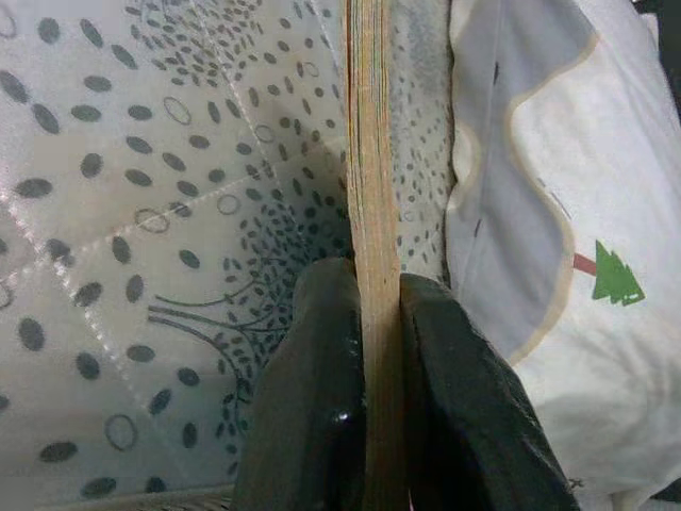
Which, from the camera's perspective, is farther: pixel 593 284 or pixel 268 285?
pixel 593 284

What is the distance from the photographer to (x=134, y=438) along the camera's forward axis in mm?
137

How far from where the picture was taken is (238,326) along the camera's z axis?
17.7 centimetres

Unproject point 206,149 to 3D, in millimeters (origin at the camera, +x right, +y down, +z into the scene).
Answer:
(-55, -43, 178)

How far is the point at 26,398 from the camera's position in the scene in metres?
0.117

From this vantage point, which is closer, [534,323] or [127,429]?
[127,429]

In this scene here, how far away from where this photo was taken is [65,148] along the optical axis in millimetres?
134

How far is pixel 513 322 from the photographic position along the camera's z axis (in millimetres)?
311

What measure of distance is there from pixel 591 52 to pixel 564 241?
0.175 m

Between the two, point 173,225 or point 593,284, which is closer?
point 173,225

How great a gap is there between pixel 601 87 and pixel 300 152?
281mm

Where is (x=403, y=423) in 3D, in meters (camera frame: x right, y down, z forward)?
(0.011, 0.029, 0.075)

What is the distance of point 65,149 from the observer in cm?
13.4

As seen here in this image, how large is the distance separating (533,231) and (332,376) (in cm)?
30.8

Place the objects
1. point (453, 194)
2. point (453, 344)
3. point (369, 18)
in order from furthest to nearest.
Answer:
point (453, 194) → point (369, 18) → point (453, 344)

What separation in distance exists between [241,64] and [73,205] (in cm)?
10.8

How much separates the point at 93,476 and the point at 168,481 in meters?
0.025

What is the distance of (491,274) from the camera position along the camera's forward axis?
0.333m

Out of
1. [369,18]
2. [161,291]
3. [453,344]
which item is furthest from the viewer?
[161,291]

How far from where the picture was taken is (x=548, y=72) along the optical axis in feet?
1.197

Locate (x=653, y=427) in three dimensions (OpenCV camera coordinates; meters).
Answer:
(0.252, 0.140, 0.347)

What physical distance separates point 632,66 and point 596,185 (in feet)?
0.456

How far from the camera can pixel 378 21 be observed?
0.329 feet
